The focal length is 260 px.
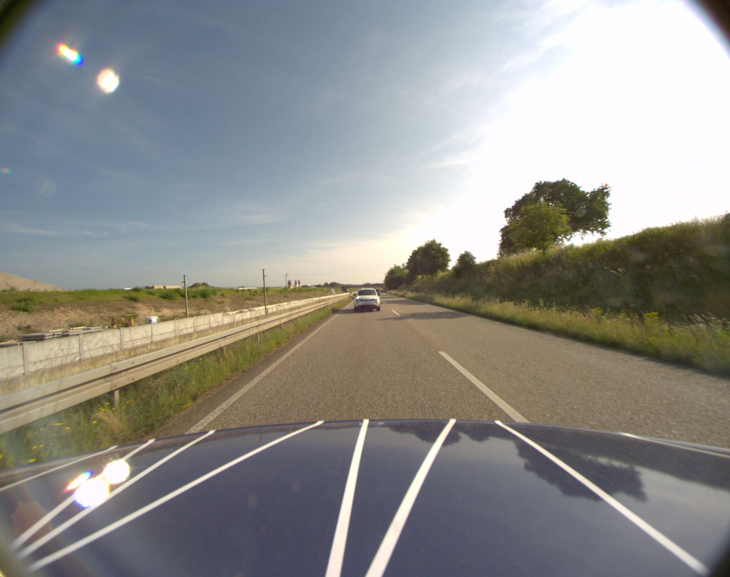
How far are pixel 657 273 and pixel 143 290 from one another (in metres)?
78.3

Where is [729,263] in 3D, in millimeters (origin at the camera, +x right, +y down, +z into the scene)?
(11511, -889, 8128)

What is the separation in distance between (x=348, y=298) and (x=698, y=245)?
96.4 ft

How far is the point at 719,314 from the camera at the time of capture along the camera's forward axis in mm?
6872

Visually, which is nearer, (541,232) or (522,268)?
(541,232)

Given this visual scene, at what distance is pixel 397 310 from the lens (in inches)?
686

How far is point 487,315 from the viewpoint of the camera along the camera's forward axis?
12253 mm

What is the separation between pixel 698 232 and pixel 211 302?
3198 inches

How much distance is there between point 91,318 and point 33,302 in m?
6.18

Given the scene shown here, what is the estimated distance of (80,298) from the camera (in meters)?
43.7

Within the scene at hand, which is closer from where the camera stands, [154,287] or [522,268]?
[522,268]

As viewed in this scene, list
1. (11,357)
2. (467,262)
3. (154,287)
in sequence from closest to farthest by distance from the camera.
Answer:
(11,357)
(467,262)
(154,287)

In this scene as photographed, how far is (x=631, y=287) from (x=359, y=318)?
38.2ft

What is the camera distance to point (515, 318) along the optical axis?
33.0 feet

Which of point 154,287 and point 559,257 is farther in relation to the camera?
point 154,287

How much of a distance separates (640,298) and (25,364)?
27.3 metres

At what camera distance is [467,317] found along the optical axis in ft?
42.3

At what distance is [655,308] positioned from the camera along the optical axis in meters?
8.43

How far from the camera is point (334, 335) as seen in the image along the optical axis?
9.46 meters

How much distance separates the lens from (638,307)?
8.71 metres

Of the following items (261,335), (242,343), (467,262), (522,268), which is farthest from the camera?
(467,262)

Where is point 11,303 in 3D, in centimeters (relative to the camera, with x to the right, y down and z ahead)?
(-4898, 160, 3543)

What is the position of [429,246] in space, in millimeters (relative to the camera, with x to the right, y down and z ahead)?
(11228, -7993, 45649)
